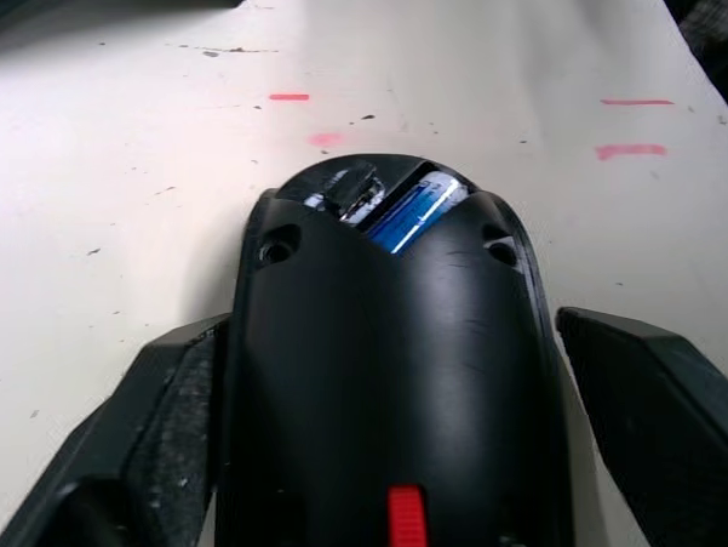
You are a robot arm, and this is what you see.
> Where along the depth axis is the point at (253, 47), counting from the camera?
About 157 mm.
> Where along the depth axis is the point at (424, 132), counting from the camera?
About 143 mm.
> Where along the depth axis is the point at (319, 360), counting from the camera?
About 80 mm.
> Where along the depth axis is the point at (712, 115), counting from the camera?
About 156 mm.
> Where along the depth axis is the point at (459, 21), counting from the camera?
About 169 mm.
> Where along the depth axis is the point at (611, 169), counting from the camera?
About 142 mm.
